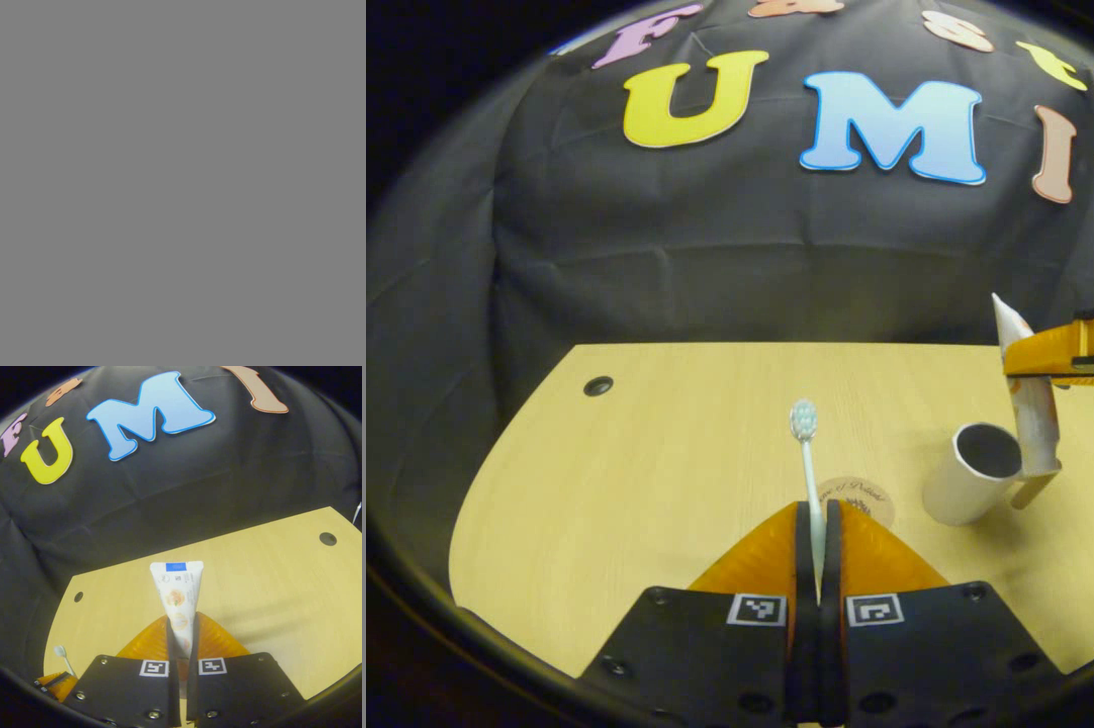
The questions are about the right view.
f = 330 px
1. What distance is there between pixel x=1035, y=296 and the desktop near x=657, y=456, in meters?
0.908 meters
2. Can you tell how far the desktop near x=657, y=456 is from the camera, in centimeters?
42.9 centimeters
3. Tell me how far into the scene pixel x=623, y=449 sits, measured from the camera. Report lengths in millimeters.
448 millimeters
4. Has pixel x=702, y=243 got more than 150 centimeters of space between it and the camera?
No
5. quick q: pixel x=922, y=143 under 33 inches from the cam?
Yes
